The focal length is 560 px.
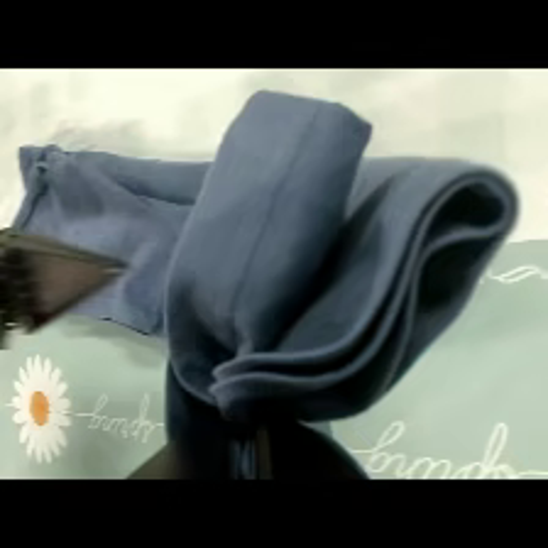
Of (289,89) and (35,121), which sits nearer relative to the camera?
(289,89)

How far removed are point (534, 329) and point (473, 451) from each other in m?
0.082

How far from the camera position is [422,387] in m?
0.361

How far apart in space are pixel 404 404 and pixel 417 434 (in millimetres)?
20

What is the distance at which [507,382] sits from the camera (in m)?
0.331

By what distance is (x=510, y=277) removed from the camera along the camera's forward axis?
33.1cm

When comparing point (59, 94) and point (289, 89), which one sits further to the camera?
point (59, 94)

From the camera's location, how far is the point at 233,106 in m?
0.458

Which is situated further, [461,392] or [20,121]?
[20,121]

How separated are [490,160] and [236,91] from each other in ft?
0.696

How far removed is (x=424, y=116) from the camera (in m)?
0.362

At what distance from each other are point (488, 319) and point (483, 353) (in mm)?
21

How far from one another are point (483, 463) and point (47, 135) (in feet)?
1.755

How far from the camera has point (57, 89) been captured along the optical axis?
61.1cm

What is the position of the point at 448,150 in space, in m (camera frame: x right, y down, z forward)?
(0.132, -0.097, 0.353)

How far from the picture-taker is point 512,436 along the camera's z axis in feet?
1.077

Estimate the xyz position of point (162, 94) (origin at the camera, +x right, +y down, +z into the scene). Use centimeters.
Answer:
(-6.8, -19.1, 50.9)

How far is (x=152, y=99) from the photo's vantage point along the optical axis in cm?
51.8

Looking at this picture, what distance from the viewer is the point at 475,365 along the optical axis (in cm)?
34.2

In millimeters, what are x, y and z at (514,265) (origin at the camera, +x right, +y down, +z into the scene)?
(162, -23, 329)

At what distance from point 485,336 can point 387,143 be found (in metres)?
0.142
